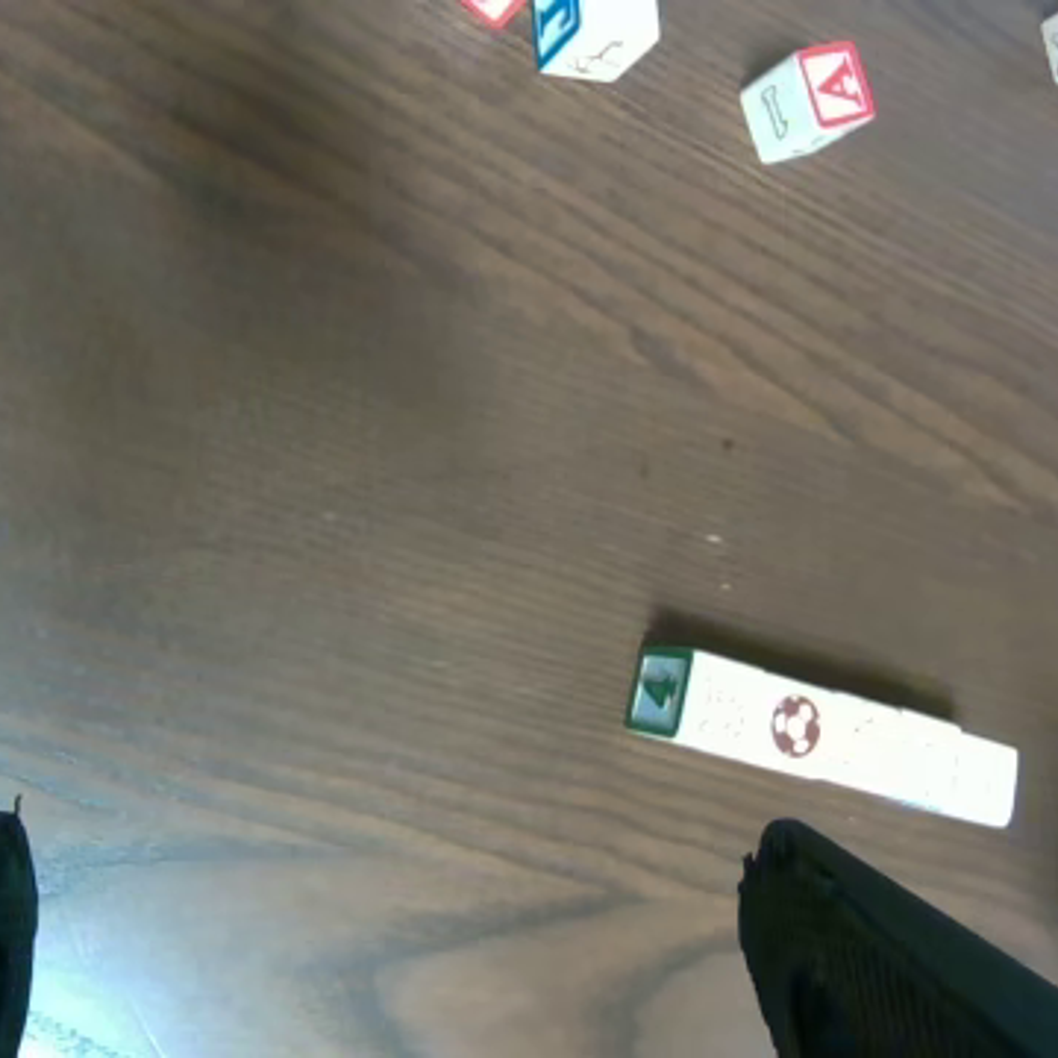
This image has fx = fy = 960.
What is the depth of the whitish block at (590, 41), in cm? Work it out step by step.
Real size ≈ 3.9 cm
Endpoints: (536, 41), (653, 41)
Size in pixels = 653 - 536 = 117 px
Distance from the camera = focal length * real size / size in pixels = 960 * 3.9 / 117 = 32.0 cm
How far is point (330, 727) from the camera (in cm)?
28.9
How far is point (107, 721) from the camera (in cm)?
26.6
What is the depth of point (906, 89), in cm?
39.4
